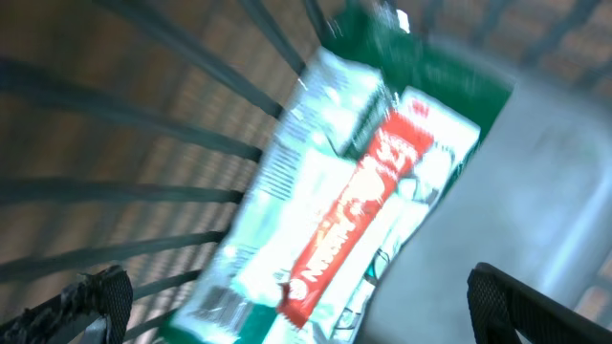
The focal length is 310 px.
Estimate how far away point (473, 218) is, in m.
0.22
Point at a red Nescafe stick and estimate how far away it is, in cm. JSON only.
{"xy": [400, 143], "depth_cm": 21.8}
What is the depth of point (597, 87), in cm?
19.2
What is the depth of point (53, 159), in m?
0.11
